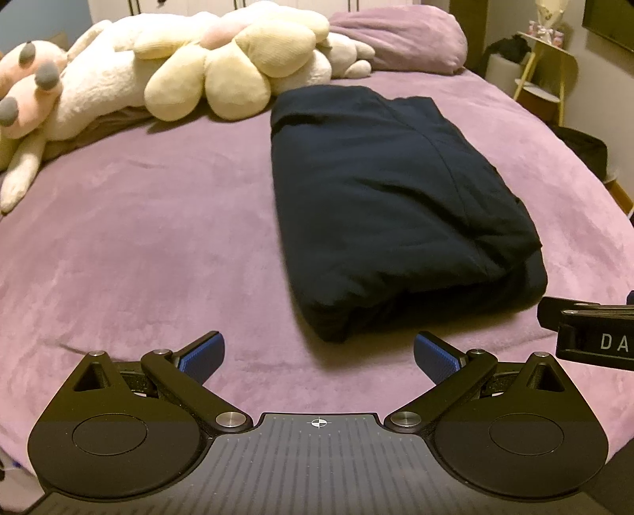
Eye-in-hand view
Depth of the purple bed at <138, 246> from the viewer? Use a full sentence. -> The purple bed at <138, 246> has a depth from the camera of 35.1 cm.
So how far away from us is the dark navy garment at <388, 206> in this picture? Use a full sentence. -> The photo places the dark navy garment at <388, 206> at a depth of 22.4 cm.
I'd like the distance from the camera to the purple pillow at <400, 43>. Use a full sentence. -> The depth of the purple pillow at <400, 43> is 70.6 cm.
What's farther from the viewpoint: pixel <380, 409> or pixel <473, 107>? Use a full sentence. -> Of the two, pixel <380, 409> and pixel <473, 107>, the farther is pixel <473, 107>.
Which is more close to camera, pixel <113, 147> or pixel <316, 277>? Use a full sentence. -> Between pixel <113, 147> and pixel <316, 277>, the one that comes first in depth is pixel <316, 277>.
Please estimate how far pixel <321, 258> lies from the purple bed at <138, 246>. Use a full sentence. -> The estimated distance from the purple bed at <138, 246> to pixel <321, 258> is 27.8 cm.
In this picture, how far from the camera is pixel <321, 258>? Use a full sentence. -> The distance from the camera to pixel <321, 258> is 22.4 cm.
